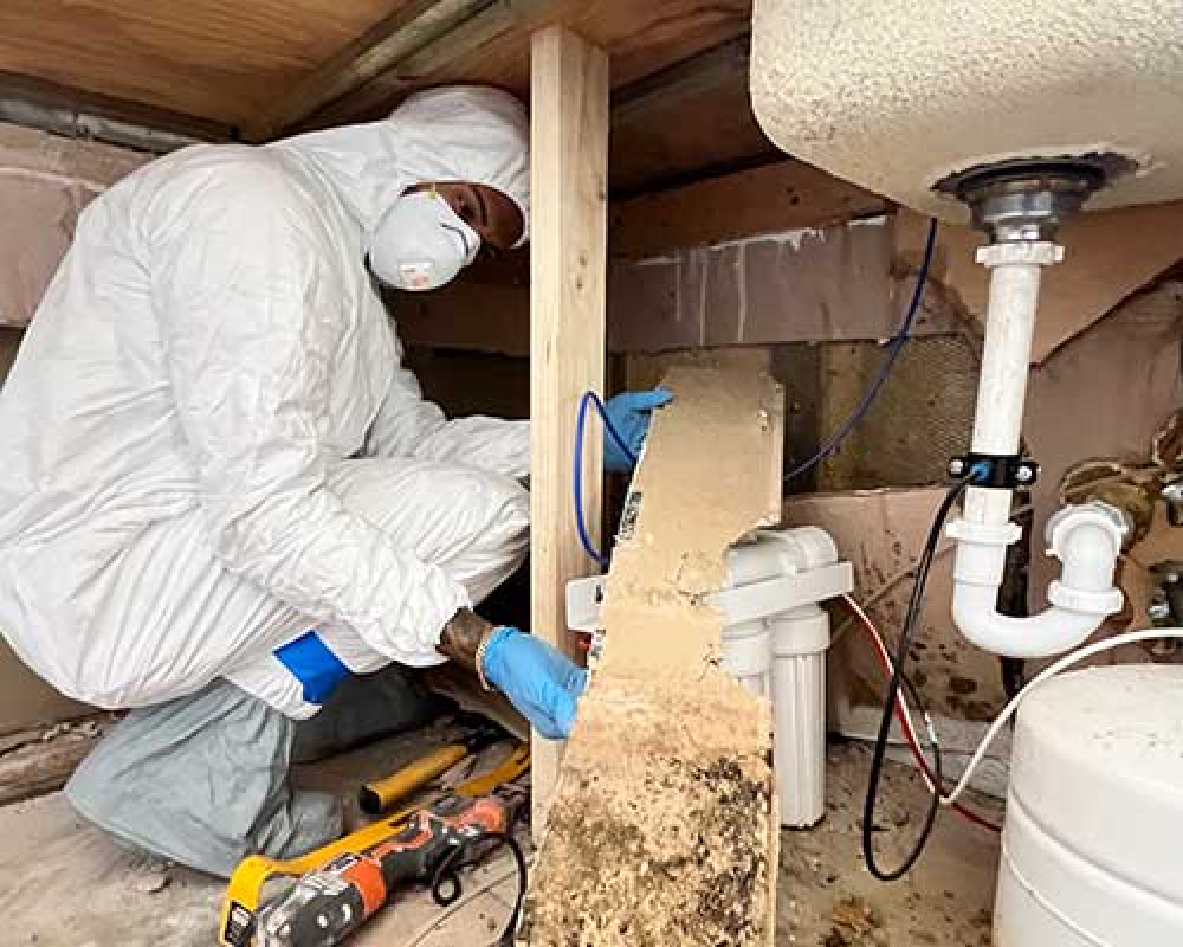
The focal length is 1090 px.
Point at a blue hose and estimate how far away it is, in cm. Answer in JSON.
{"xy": [580, 467], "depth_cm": 111.6}
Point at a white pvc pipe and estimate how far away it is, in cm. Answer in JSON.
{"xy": [992, 505], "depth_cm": 92.0}
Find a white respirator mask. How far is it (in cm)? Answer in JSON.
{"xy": [422, 245], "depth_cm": 122.2}
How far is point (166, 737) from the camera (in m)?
1.189
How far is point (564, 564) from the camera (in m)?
1.108
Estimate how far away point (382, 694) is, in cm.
147.6
